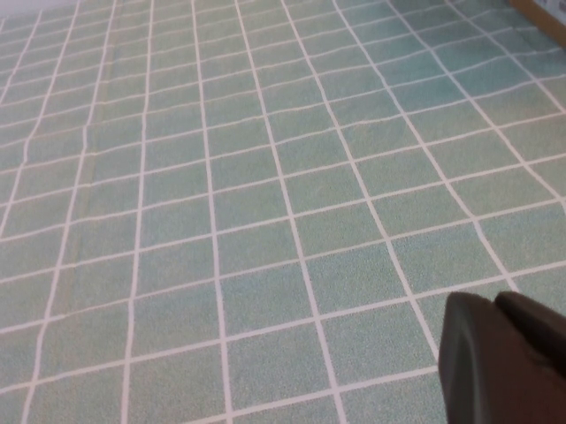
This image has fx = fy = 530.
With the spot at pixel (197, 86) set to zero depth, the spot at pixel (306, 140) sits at -95 mm.
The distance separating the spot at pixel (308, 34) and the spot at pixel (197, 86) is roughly 122 mm.
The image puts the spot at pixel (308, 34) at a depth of 516 mm.
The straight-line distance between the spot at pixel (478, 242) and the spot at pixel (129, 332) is 193 mm.
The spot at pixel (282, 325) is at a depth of 271 mm.
